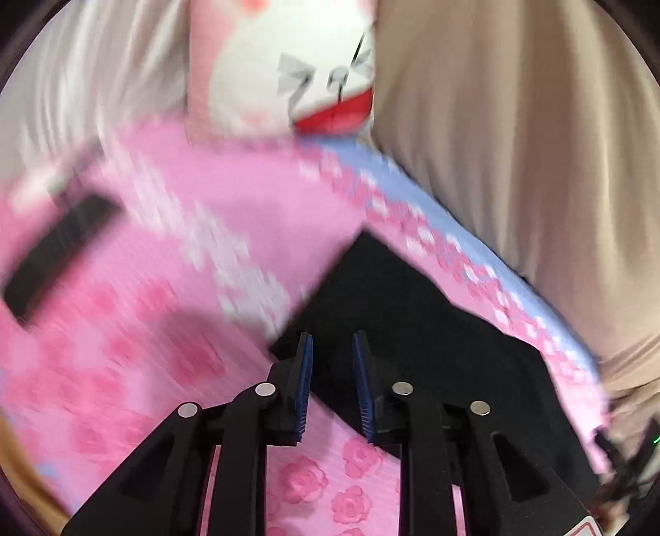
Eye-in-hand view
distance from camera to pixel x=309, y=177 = 337mm
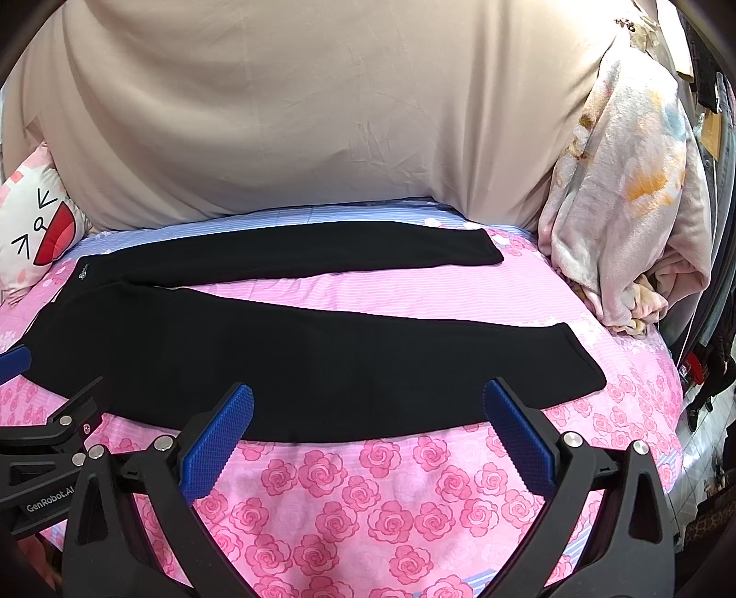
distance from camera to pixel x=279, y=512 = 153mm
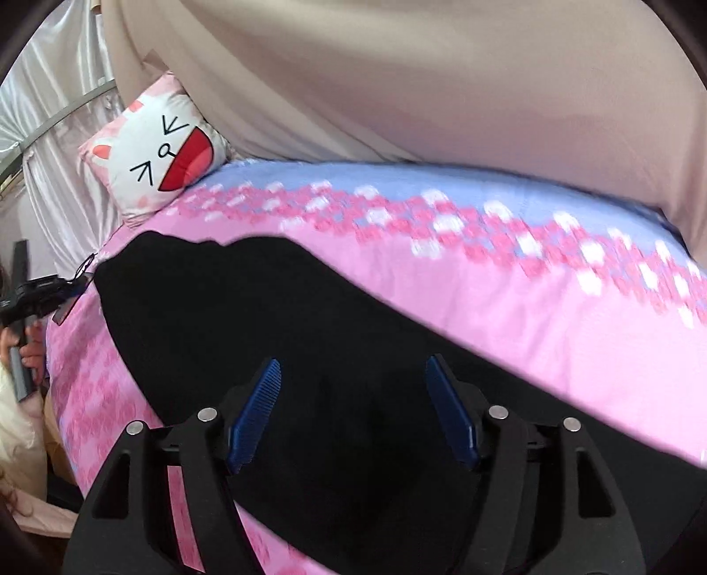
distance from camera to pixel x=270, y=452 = 153mm
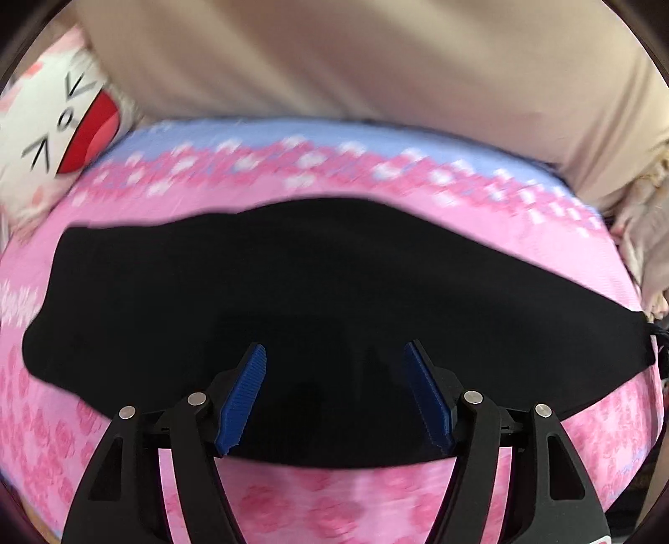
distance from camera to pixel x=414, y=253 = 228mm
